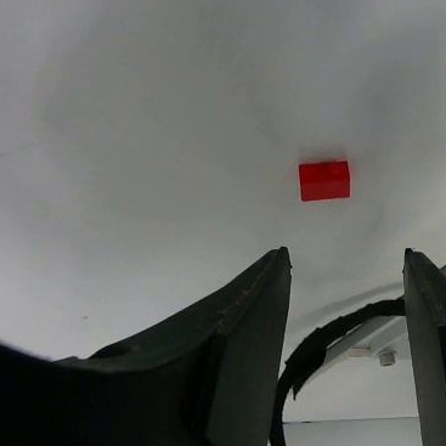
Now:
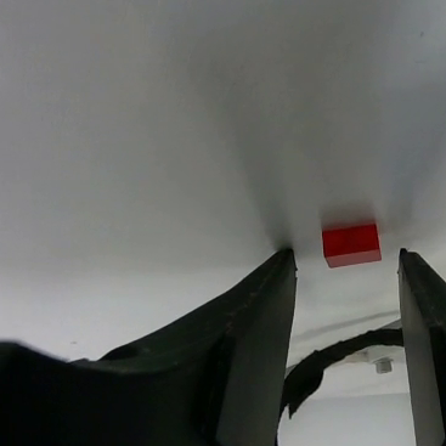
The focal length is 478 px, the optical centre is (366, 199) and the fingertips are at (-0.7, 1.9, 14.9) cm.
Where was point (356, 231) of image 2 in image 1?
[330, 166]
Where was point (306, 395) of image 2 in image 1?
[311, 372]
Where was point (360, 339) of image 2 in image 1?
[360, 313]
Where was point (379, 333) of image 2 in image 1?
[379, 305]
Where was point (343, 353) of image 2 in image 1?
[344, 328]
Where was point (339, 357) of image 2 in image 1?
[341, 333]
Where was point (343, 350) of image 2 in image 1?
[344, 325]
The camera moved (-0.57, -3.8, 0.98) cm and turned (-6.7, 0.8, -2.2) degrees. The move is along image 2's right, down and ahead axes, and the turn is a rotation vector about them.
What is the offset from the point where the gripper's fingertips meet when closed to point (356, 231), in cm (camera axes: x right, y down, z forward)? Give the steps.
In image 1: (330, 166)
Lens distortion: small
Without the rotation = (330, 166) rotated by (6.7, -0.8, 2.2) degrees = (325, 108)
Shift in y = 108 - 231 = -123 px
Pixels from centre = 108 - 199 = -91 px
Depth = (focal length × move down - pixels from centre × move ahead) / shift = (478 × (-3.8) - (-91) × 0.98) / (-123) = (-1816.4 - (-89.18)) / (-123) = -1727.22 / (-123) = 14.0 cm
Right of the camera = (x - centre x) × depth / focal length = (356 - 366) × 14.0 / 478 = -0.3 cm
Down from the camera = (y - centre y) × depth / focal length = (231 - 199) × 14.0 / 478 = 0.9 cm
Offset = (right, down, depth) - fingertips = (-0.3, 0.9, 14.0) - (-0.7, 1.9, 14.9) = (0.4, -1.0, -0.9) cm
Between the fingers? maybe
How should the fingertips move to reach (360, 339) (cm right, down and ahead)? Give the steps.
In image 1: (360, 313)
Lens distortion: small
Without the rotation = (360, 313) rotated by (6.7, -0.8, 2.2) degrees = (350, 255)
Shift in y = 255 - 339 = -84 px
Pixels from centre = 255 - 199 = 56 px
Depth = (focal length × move down - pixels from centre × move ahead) / shift = (478 × (-3.8) - 56 × 0.98) / (-84) = (-1816.4 - 54.88) / (-84) = -1871.28 / (-84) = 22.3 cm
Right of the camera = (x - centre x) × depth / focal length = (360 - 366) × 22.3 / 478 = -0.3 cm
Down from the camera = (y - centre y) × depth / focal length = (339 - 199) × 22.3 / 478 = 6.5 cm
Offset = (right, down, depth) - fingertips = (-0.3, 6.5, 22.3) - (-0.7, 1.9, 14.9) = (0.4, 4.6, 7.4) cm
Between the fingers? no
